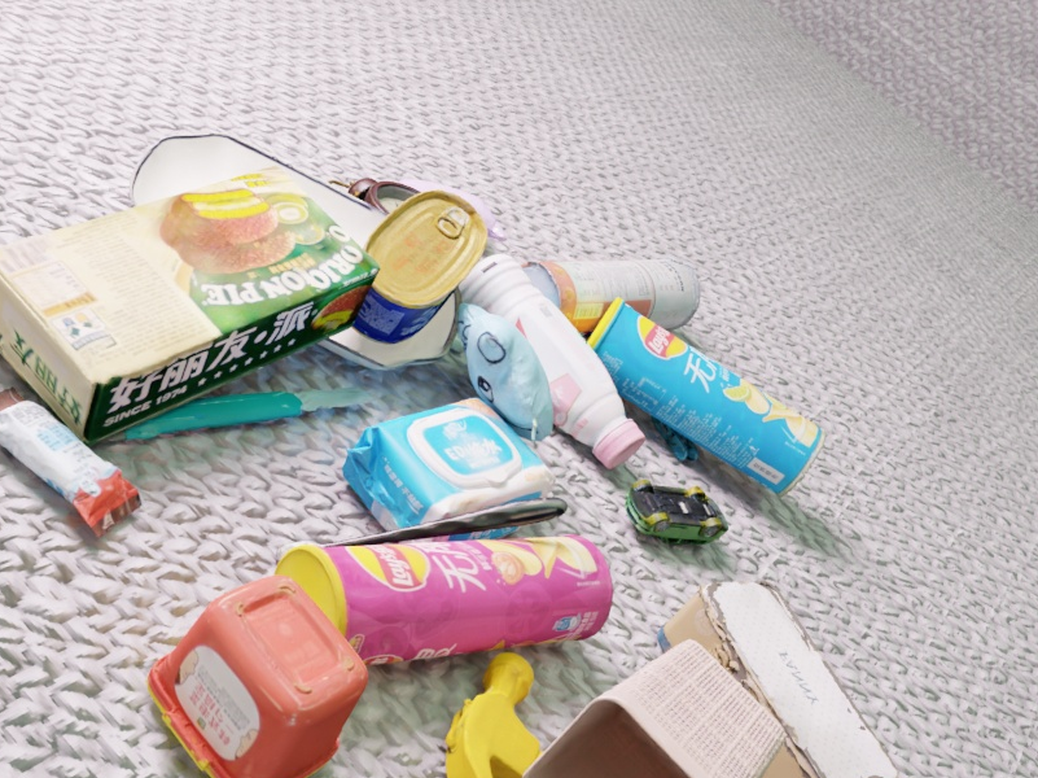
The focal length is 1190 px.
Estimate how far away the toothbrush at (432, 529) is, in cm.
72.1
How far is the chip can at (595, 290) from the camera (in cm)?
109.3
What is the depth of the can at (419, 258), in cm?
89.4
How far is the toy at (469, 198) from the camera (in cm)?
110.2
